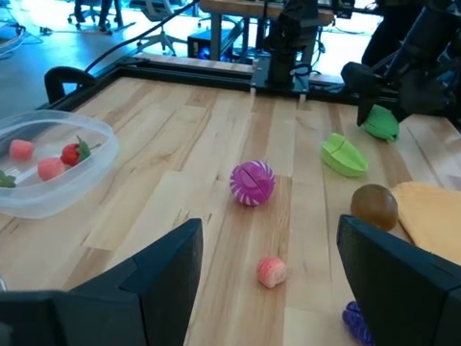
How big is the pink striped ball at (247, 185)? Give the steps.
True size ≈ 5.3 cm
Endpoints: (233, 192), (273, 173)
Size in the image = √((273 - 233)² + (192 - 173)²) = 44 px
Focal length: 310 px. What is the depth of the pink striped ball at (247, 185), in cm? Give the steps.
Distance = focal length · true size / size in the image = 310 · 5.3 / 44 = 37.3 cm
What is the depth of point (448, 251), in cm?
33.7
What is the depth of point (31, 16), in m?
4.212
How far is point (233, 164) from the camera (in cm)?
46.0
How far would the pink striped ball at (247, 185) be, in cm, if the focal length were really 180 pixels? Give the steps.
Distance = focal length · true size / size in the image = 180 · 5.3 / 44 = 21.7 cm
